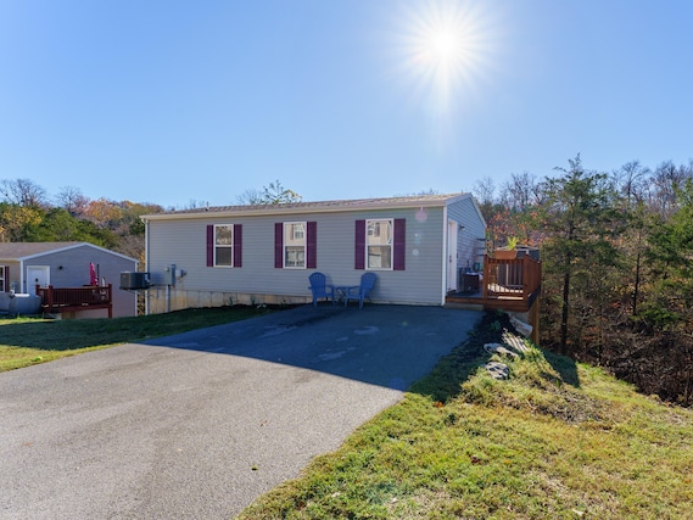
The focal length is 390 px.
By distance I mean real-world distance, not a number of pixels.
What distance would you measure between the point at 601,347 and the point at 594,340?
11.9 inches

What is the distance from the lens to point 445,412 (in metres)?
3.54

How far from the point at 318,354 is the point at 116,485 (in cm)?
337

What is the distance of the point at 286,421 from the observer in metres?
3.25

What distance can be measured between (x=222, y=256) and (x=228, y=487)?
407 inches

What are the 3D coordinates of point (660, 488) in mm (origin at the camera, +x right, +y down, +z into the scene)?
(2026, 1478, 2529)

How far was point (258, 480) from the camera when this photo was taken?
2367 mm

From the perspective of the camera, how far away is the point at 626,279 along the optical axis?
1316 cm

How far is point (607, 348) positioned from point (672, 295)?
2975mm

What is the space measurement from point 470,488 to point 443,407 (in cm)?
134

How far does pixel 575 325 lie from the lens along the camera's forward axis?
13221 millimetres

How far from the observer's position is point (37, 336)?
25.6 feet

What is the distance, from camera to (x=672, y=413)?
14.8 feet

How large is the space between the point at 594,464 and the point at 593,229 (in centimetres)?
1106

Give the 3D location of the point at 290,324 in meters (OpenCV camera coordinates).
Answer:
(-1.13, 1.30, 7.79)

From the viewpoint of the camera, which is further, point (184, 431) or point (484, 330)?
point (484, 330)

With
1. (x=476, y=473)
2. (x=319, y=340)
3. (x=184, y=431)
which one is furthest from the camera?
(x=319, y=340)

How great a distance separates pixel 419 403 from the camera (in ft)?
12.1

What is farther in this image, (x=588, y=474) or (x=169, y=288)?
(x=169, y=288)

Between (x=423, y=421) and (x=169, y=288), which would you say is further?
(x=169, y=288)

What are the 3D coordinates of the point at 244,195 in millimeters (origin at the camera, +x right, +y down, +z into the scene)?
(-8878, -5581, 33559)

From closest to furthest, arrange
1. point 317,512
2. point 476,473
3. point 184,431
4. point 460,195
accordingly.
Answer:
point 317,512 < point 476,473 < point 184,431 < point 460,195

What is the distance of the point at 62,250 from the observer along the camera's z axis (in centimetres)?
1776
